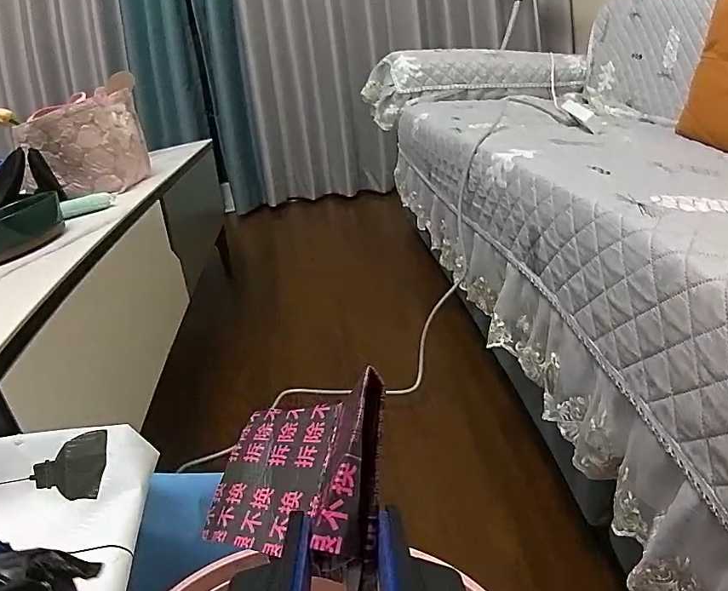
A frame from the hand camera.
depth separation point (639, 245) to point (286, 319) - 791 millimetres
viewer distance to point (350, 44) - 1927 millimetres
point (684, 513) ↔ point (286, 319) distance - 981 millimetres
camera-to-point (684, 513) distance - 328 millimetres
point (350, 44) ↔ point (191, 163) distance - 1157 millimetres
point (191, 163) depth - 1078 millimetres
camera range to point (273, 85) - 1973 millimetres
